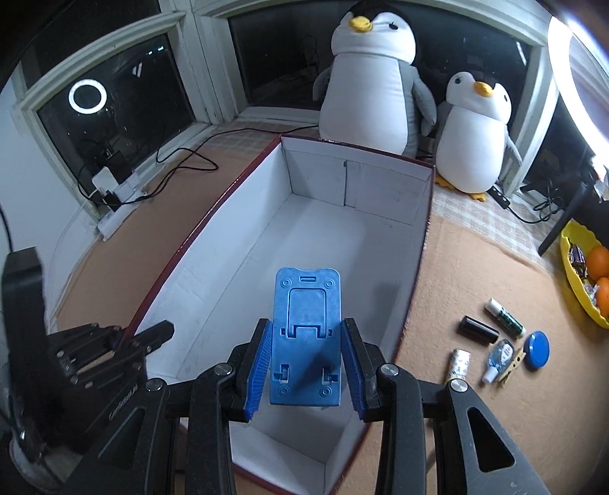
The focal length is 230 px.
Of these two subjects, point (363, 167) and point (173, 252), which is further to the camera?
point (173, 252)

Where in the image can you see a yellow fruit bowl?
(571, 266)

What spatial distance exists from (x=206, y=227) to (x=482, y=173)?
38.8 centimetres

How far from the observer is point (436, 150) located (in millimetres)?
312

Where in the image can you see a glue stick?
(506, 313)

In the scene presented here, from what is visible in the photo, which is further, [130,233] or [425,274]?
[130,233]

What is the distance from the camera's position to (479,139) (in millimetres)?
236

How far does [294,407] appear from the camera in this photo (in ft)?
0.647

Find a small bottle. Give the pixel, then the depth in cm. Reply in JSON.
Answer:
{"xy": [497, 358], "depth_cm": 18.0}

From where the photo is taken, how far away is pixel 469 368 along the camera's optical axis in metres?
0.193

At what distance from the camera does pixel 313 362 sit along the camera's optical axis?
4.43 inches

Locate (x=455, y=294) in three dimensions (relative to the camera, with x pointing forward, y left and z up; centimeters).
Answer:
(24.0, -17.9, -3.6)

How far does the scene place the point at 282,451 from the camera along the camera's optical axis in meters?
0.160

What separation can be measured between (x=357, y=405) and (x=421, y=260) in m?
0.118

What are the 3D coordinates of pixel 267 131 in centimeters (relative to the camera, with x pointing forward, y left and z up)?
(47.3, 8.8, 30.6)

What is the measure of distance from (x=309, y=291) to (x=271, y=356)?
4.1 cm

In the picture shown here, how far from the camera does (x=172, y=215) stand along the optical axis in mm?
358

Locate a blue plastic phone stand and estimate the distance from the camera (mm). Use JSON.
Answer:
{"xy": [306, 300], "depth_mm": 127}

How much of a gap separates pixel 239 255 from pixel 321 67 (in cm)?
87.2

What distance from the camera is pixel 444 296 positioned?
240mm

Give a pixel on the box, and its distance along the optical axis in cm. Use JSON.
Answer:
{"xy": [362, 175], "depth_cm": 26.7}

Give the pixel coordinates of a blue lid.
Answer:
[536,350]

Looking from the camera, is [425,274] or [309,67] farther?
[309,67]
